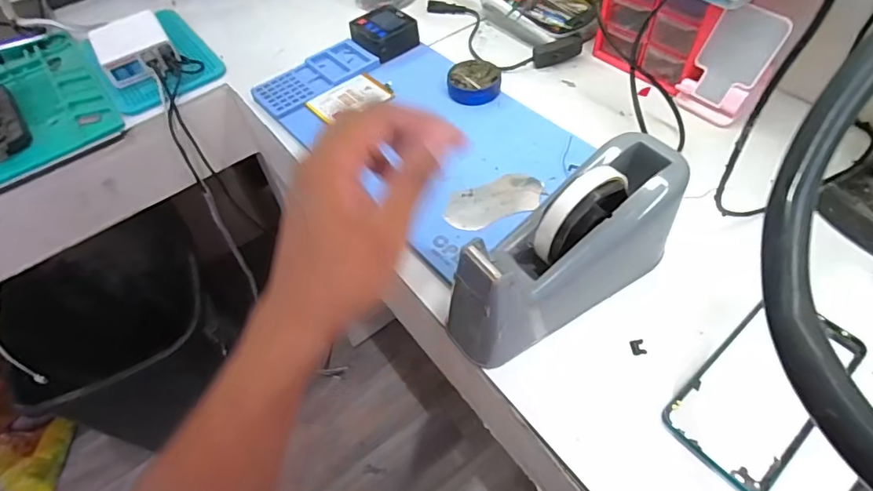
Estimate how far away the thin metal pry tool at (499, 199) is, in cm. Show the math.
Edge pixels: (444, 219), (542, 185)
Physical size across the line of sight ≈ 10.1 cm
Size in the image = √((542 − 444)² + (219 − 185)²) = 104 px
Focal length ≈ 490 px
Depth = focal length × physical size ÷ size in the image = 490 × 10.1 ÷ 104 = 47.6 cm
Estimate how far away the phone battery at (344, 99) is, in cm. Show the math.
Edge pixels: (312, 112), (384, 84)
Physical size across the line of sight ≈ 9.2 cm
Size in the image = √((384 − 312)² + (112 − 84)²) = 77 px
Depth = focal length × physical size ÷ size in the image = 490 × 9.2 ÷ 77 = 58.5 cm
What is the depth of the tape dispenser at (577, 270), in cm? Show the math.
Edge pixels: (451, 336), (688, 164)
Physical size across the line of sight ≈ 22.3 cm
Size in the image = √((688 − 451)² + (336 − 164)²) = 293 px
Depth = focal length × physical size ÷ size in the image = 490 × 22.3 ÷ 293 = 37.3 cm
